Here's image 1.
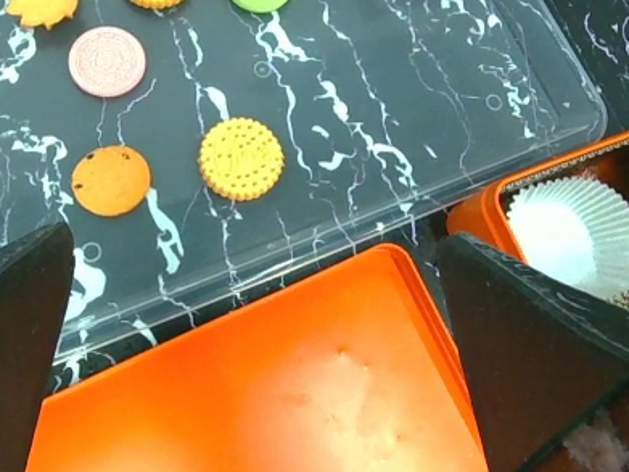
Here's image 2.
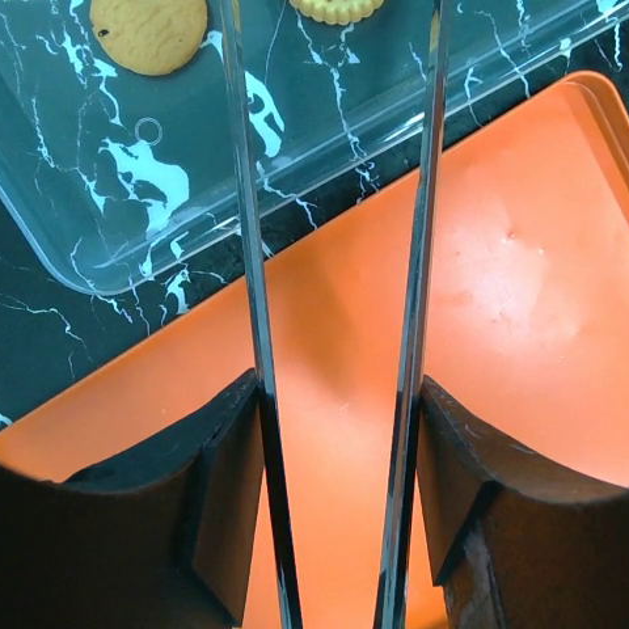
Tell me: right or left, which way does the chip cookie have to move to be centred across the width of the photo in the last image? Right
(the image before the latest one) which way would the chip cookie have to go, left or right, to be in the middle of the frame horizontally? Right
